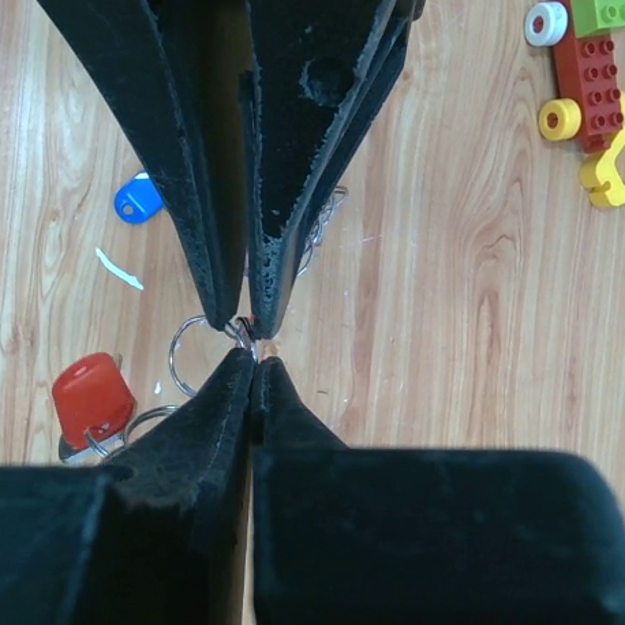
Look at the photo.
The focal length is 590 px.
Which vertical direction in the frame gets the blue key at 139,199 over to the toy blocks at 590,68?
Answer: up
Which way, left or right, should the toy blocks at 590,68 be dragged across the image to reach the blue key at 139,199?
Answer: left
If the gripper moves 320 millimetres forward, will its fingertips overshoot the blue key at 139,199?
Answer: yes
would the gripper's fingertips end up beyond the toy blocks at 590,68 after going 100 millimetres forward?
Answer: no
